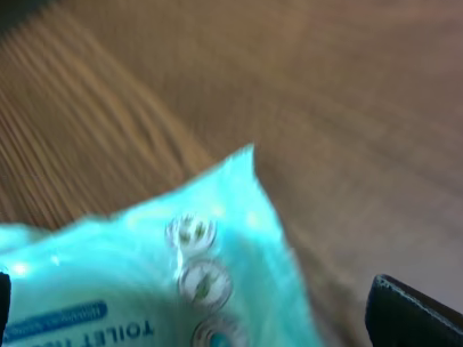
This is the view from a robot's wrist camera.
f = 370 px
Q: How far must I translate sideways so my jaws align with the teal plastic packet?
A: left by 0.6 cm
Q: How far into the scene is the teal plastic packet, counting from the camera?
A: 10.3 cm
